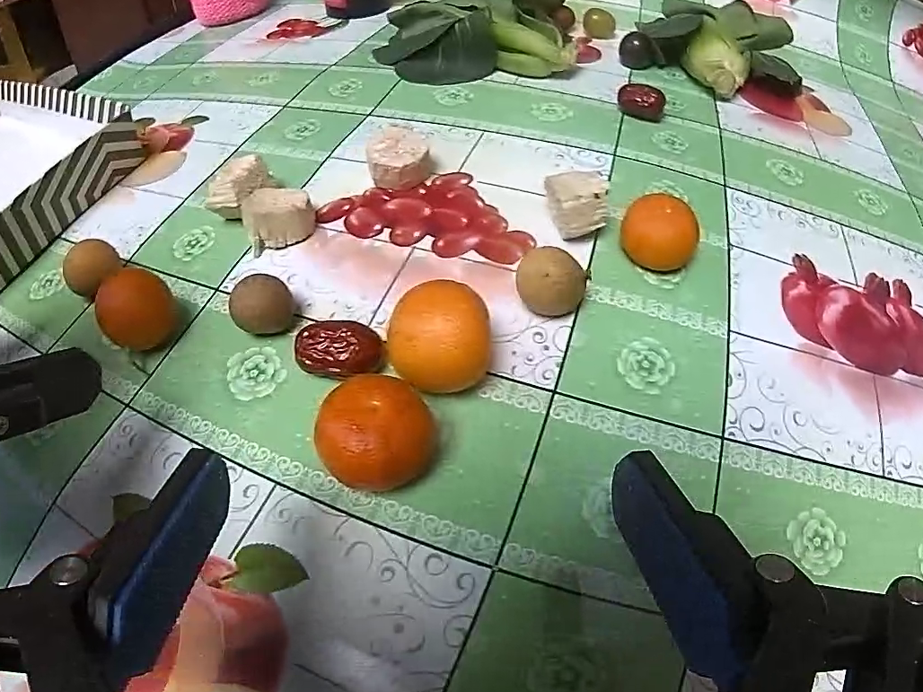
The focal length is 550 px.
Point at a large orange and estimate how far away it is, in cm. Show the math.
Location: (372, 423)
Endpoints: (313, 432), (435, 432)
Apparent span = 435 - 313 = 122 px
True span ≈ 3.3 cm
Distance = focal length * true span / apparent span = 550 * 3.3 / 122 = 14.9 cm
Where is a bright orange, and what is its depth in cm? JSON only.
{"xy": [662, 228], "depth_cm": 18.8}
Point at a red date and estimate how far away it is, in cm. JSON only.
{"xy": [327, 346], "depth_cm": 17.2}
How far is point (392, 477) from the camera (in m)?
0.140
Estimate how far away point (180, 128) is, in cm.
31.3
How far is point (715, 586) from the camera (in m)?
0.065
